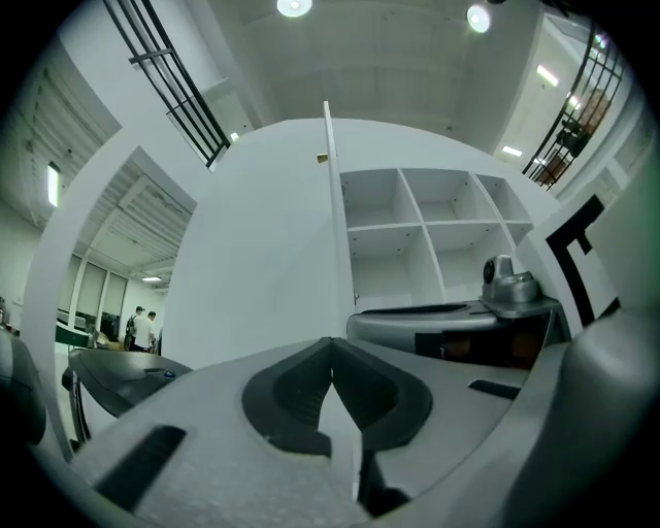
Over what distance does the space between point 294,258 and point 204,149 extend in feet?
6.811

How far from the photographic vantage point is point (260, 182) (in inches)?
43.35

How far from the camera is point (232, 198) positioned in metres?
1.086

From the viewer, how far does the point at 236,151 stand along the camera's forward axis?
4.907ft

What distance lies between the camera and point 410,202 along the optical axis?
0.544 metres

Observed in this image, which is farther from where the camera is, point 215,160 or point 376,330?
point 215,160

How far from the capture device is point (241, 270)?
0.808m

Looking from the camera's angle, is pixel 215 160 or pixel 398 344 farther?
pixel 215 160

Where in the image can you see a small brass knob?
(323, 157)

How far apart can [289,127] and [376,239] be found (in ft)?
6.398

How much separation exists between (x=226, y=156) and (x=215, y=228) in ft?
4.148

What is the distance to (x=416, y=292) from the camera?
23.14 inches

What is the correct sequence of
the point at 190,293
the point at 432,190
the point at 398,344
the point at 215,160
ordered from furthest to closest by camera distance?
the point at 215,160 → the point at 190,293 → the point at 432,190 → the point at 398,344

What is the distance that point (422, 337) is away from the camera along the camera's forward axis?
7.6cm

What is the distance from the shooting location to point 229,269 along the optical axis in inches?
32.45

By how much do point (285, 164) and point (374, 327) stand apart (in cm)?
141.2

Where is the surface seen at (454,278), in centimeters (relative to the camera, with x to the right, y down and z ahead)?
(58.8, 8.0, 62.9)

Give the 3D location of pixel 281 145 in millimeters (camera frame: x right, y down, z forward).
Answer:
(-498, -1169, 1315)
